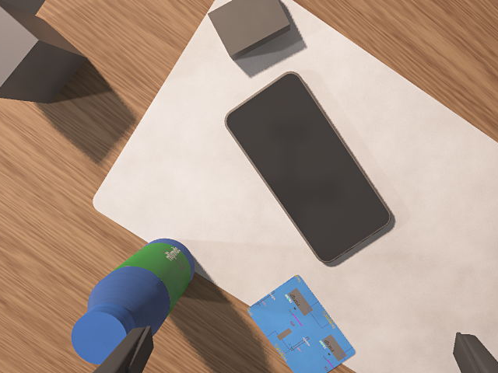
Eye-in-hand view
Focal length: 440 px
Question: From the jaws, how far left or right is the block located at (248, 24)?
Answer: 42 mm left

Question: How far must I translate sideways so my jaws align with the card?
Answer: 2 mm left

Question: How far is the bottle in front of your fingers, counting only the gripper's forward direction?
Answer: 107 mm

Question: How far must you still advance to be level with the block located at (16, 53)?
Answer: 176 mm

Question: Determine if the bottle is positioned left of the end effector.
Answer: Yes

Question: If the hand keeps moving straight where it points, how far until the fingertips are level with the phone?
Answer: 220 mm

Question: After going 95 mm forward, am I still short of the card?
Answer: Yes

